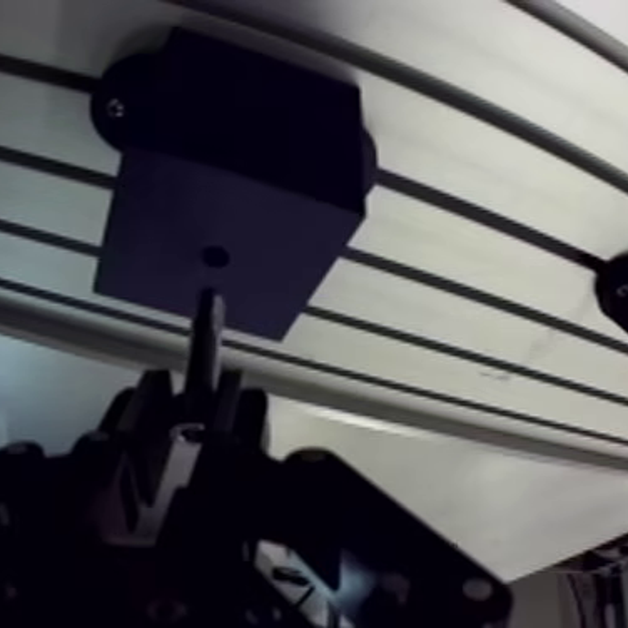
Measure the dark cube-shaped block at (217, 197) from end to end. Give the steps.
Real size ≈ 9.8 cm
Edge pixels: (187, 315), (254, 54)
Size in pixels = sqrt((254 - 187)^2 + (315 - 54)^2) = 269 px
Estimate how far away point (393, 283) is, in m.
0.324
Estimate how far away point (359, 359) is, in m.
0.383
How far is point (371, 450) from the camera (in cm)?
46.4
